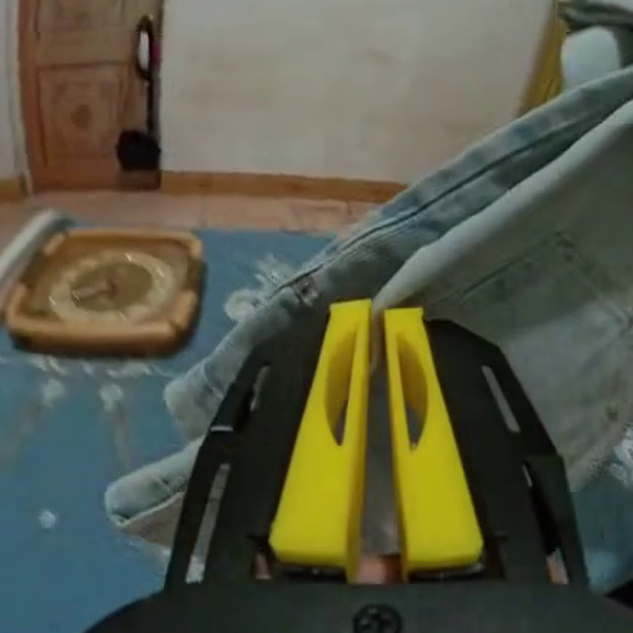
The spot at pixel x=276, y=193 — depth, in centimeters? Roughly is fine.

312 centimeters

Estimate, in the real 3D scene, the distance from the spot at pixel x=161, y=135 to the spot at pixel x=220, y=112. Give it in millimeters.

475 millimeters

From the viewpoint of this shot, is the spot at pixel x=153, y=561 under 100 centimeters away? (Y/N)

Y

